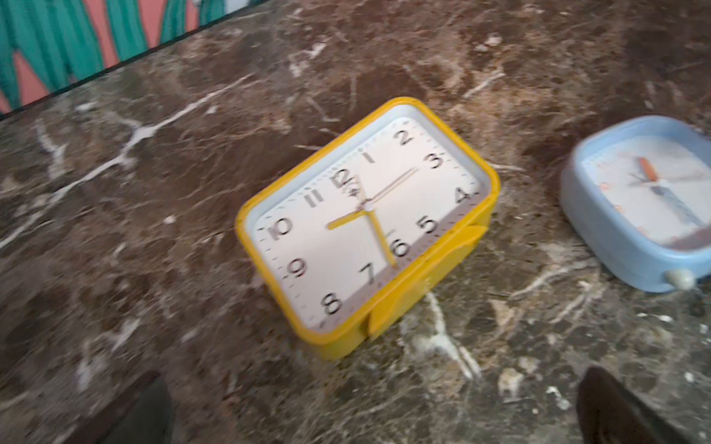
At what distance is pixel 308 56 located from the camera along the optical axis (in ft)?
1.193

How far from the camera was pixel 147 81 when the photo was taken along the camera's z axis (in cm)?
36.8

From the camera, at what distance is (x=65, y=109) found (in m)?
0.365

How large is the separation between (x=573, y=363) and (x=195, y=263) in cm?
24.3

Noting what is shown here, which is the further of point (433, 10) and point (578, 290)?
point (433, 10)

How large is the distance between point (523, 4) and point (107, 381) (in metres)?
0.425

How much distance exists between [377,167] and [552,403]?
0.529 feet

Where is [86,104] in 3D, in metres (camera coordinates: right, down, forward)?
(-0.235, -0.098, 0.364)

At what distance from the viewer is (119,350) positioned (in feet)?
0.908

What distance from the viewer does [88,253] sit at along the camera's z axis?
1.002 ft

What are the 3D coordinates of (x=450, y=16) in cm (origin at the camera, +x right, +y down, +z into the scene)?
(9.0, -18.2, 36.7)

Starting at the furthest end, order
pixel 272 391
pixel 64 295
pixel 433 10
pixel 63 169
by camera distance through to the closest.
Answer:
pixel 433 10 > pixel 63 169 > pixel 64 295 > pixel 272 391

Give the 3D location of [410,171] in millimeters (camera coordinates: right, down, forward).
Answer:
(37, -33, 273)

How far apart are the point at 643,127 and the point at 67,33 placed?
0.473m

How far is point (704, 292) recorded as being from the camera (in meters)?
0.253

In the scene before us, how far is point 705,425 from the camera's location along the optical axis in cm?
22.9

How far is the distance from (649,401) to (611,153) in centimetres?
13.1

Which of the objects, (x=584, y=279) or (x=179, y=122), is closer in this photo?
(x=584, y=279)

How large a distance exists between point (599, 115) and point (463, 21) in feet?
0.468

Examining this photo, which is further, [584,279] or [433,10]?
[433,10]

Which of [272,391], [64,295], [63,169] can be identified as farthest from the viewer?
[63,169]

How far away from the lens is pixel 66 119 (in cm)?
35.9

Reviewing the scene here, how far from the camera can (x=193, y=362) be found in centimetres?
26.9
